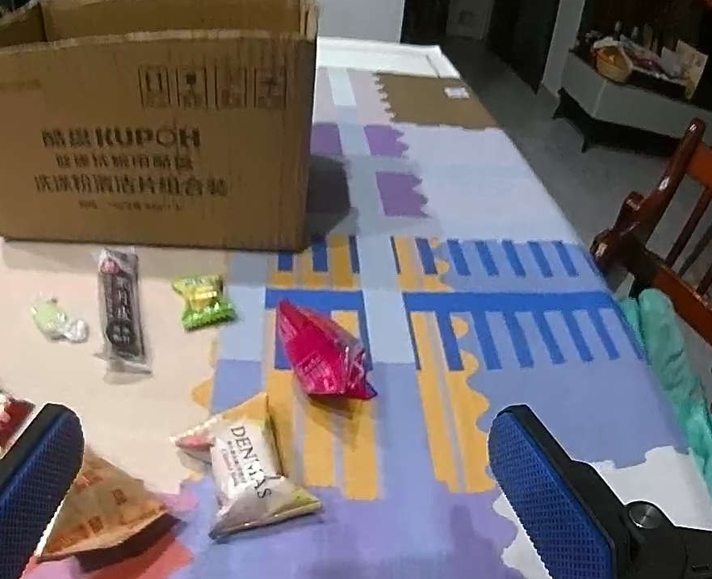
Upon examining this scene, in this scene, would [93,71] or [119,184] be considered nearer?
[93,71]

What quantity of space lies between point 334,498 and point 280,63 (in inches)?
8.57

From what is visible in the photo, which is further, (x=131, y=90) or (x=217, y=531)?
(x=131, y=90)

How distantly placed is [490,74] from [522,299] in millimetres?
2845

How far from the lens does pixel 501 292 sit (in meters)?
0.334

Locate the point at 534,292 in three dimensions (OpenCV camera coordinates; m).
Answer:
(0.127, 0.003, 0.338)

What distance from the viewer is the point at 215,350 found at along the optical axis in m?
0.272

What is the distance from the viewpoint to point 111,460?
8.44 inches

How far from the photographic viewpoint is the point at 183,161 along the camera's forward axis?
0.898 feet

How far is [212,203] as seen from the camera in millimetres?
298

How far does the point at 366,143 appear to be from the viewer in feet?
1.505

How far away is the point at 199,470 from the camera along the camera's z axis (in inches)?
8.68

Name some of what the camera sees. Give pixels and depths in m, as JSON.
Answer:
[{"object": "open cardboard box", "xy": [150, 139], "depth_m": 0.260}, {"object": "tan packet", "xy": [106, 512], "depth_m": 0.171}]

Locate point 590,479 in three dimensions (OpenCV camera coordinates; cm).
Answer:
(4.5, 3.6, 8.2)

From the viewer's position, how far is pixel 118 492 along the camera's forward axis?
18.0cm

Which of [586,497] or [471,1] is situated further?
[471,1]

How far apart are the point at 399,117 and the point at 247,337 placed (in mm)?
329

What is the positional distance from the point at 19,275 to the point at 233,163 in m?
0.173
